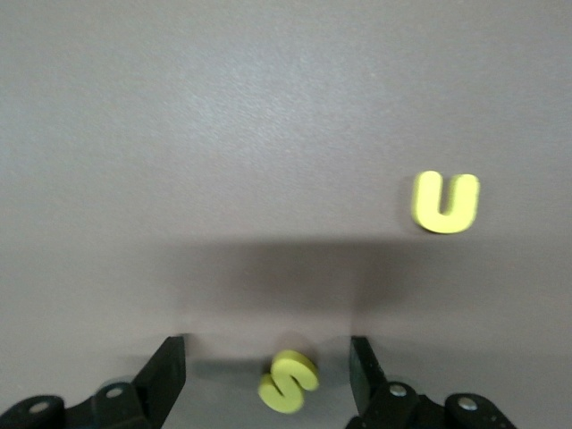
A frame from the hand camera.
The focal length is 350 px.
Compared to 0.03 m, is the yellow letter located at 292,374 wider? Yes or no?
No
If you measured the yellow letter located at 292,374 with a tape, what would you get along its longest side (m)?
Somewhere around 0.026 m.
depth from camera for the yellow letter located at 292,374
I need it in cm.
Approximately 14.5 cm.
